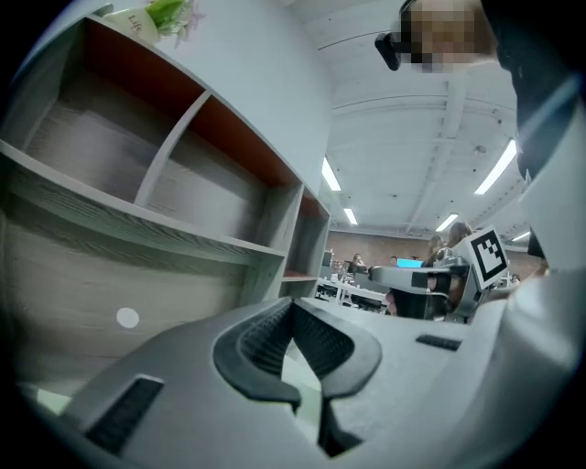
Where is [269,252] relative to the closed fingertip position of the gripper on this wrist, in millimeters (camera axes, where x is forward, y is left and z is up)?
(188, 55, 9)

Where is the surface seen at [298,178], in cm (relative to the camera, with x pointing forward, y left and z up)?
(36.4, -1.9, 14.9)

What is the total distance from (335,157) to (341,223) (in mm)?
3033

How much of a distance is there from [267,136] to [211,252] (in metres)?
0.412

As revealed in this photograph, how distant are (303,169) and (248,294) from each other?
0.570 metres

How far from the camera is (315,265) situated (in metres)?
0.564

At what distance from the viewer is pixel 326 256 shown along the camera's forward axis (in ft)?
8.600

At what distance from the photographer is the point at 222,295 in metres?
0.345

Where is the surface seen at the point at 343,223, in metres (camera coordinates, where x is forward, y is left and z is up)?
(4.752, -1.881, 0.330)

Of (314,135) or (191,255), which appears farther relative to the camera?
(314,135)

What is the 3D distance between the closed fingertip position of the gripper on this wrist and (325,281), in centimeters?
248.9

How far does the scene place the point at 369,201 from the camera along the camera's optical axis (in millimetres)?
3329

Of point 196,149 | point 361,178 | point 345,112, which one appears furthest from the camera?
point 361,178

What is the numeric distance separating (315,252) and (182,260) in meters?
0.472

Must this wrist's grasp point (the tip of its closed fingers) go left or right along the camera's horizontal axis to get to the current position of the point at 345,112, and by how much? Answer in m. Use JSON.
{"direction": "right", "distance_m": 0.675}

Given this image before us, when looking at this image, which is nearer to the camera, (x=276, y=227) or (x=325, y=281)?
(x=276, y=227)

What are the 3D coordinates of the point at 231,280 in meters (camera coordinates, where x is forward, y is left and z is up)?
(0.367, 0.172, -0.140)

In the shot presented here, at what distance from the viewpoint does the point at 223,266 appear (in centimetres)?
34.5

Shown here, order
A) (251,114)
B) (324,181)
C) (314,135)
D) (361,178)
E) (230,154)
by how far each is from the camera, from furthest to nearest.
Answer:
(324,181), (361,178), (314,135), (251,114), (230,154)

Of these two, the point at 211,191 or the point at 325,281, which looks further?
the point at 325,281

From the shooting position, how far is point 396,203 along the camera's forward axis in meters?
2.972

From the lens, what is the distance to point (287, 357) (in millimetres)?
303

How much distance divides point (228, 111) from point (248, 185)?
0.714 ft

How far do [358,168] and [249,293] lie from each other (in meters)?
2.743

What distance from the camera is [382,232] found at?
13.393 ft

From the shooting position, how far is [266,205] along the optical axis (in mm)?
441

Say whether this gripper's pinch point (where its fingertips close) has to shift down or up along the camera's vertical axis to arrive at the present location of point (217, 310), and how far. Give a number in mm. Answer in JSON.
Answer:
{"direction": "down", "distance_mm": 171}
